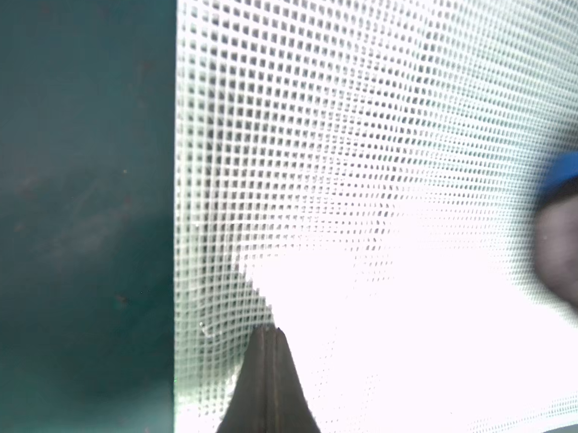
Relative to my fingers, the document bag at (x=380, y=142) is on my right.
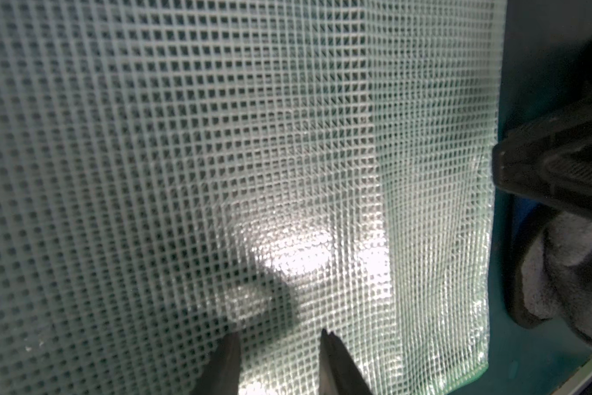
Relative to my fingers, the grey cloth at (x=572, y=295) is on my right.
